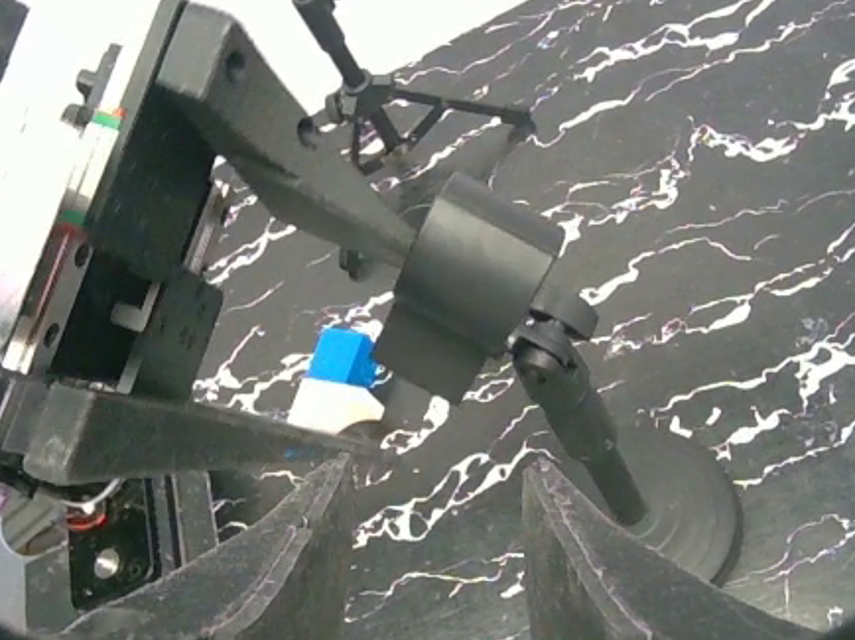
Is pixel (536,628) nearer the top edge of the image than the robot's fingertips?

no

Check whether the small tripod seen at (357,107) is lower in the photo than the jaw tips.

no

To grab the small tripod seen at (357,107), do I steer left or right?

left

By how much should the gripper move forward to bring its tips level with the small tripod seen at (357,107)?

roughly 406 mm

